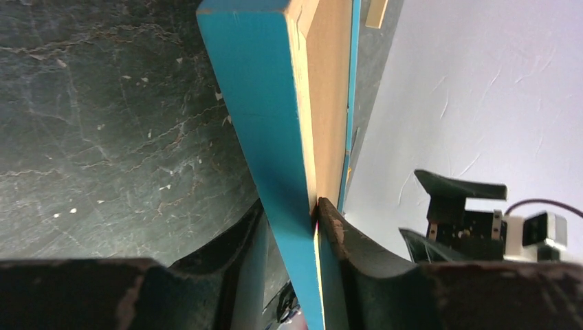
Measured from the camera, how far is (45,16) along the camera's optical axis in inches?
4.52

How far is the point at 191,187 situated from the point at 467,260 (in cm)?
33.9

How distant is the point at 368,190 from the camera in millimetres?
848

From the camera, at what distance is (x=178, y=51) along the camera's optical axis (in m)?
0.175

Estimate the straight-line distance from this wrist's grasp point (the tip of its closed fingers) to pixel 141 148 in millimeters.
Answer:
97

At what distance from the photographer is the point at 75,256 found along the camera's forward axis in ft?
0.538

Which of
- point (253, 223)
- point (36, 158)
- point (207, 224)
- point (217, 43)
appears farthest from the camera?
point (207, 224)

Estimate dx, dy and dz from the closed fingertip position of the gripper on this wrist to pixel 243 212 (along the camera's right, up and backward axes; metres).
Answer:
(-0.054, -0.030, -0.163)

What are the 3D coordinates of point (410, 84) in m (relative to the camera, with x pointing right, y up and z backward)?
(0.284, 0.203, -0.734)

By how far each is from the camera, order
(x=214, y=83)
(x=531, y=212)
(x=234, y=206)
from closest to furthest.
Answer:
(x=214, y=83) < (x=234, y=206) < (x=531, y=212)

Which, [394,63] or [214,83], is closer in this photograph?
[214,83]

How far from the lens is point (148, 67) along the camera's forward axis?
0.526ft

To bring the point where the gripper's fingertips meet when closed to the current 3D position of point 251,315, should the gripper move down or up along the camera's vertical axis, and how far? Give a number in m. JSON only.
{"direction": "down", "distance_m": 0.025}

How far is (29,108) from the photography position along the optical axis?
0.120 m

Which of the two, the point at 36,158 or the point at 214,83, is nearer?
the point at 36,158

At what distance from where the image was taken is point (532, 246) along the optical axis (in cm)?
35.8

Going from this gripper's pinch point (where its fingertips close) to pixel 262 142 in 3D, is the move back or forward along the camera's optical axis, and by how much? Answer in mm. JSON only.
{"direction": "back", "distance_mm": 49}

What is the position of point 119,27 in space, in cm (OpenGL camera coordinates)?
(-8.4, 6.6, -14.0)

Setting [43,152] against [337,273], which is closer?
[337,273]

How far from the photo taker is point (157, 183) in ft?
0.638

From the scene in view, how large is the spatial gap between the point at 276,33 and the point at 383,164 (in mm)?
781

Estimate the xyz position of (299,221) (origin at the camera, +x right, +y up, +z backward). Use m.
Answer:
(0.001, -0.025, -0.135)

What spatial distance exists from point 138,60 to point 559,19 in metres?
0.794

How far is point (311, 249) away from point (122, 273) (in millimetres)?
127

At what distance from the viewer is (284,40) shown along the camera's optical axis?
0.072m

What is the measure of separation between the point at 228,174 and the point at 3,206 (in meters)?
0.156

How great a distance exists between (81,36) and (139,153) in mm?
68
